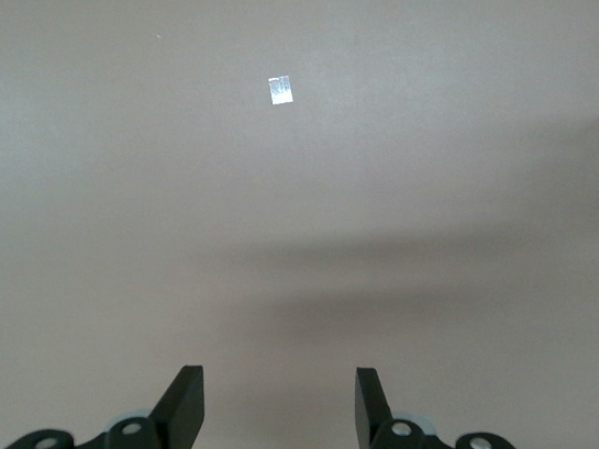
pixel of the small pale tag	(279, 89)
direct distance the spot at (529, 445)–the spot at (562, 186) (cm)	32.8
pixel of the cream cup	Can't see any cream cup
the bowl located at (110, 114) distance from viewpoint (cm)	Can't see any bowl
